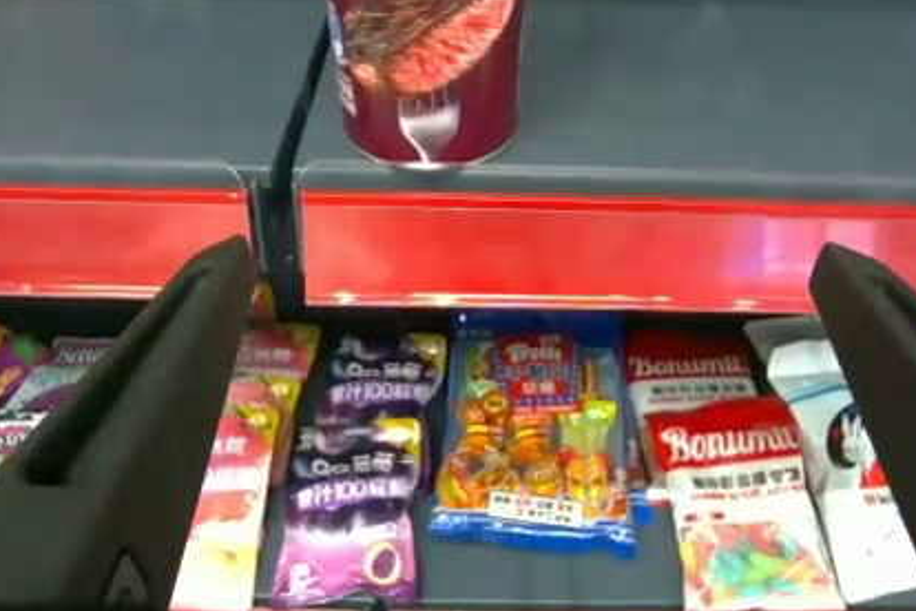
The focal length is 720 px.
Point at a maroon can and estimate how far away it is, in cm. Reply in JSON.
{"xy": [425, 21], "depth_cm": 20.8}
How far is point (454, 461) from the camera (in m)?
0.582
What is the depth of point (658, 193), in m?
0.241
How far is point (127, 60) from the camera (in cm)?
29.6
